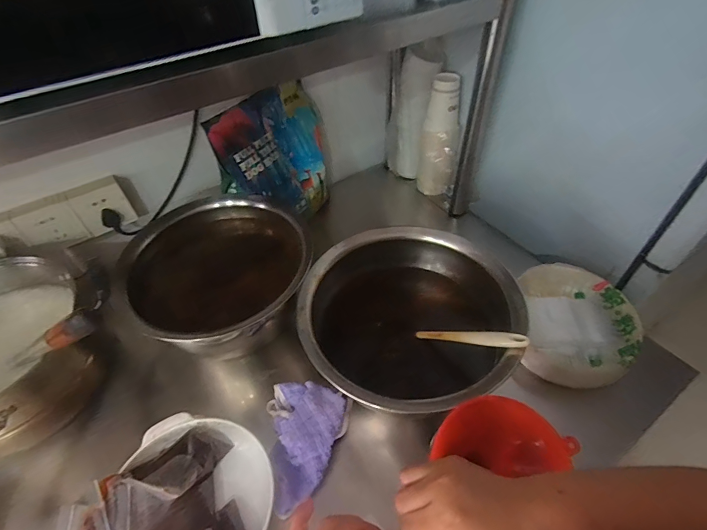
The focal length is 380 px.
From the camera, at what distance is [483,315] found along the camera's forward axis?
1.982 ft

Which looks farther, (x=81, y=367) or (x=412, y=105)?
(x=412, y=105)

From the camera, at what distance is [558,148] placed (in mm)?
681

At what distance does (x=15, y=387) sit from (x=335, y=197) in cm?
81.1

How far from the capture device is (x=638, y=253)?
0.64m

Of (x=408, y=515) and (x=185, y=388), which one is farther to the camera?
(x=185, y=388)

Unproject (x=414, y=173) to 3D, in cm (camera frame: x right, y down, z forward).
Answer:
(15.2, -22.8, 95.3)

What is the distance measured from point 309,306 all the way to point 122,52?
1.848 feet

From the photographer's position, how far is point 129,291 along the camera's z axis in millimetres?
583

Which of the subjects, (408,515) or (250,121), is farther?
(250,121)

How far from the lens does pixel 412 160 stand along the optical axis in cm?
93.3

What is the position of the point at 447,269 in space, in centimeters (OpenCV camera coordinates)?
(15.7, 0.7, 63.5)

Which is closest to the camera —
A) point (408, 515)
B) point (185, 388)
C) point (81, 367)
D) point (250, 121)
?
point (408, 515)

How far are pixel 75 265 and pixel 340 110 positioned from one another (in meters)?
0.69

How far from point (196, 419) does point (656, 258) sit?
785 millimetres

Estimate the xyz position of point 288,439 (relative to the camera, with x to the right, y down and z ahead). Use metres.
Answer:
(-0.090, 0.242, 0.529)

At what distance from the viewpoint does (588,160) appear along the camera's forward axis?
64.5 cm

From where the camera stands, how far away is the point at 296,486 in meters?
0.51

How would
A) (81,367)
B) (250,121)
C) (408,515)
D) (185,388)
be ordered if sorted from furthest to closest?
(185,388) > (250,121) > (81,367) > (408,515)

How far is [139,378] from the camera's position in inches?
25.53

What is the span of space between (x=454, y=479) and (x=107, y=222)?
0.74m

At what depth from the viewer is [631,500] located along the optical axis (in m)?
0.30

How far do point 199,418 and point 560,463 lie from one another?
48.3 centimetres
